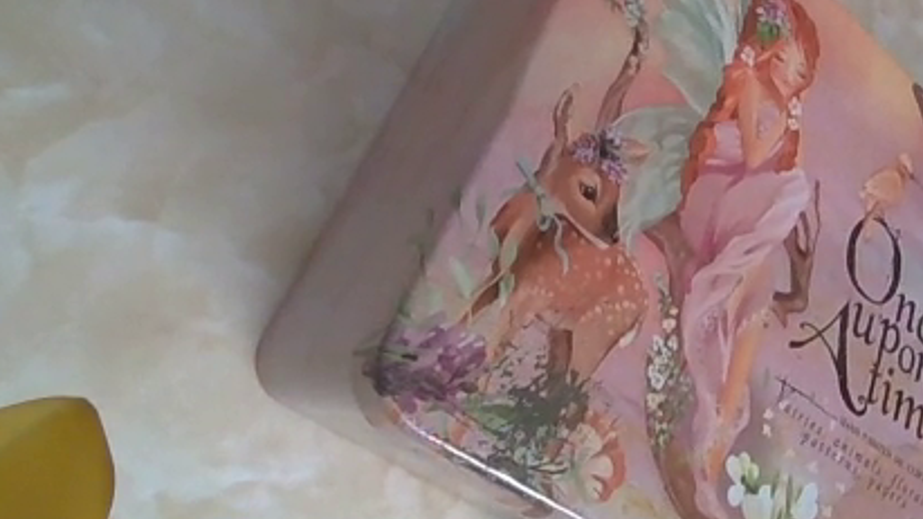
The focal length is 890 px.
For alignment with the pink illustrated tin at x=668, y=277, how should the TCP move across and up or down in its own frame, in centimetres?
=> 3.0 cm right and 5.8 cm down
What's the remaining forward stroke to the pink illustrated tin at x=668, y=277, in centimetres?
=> 11.3 cm
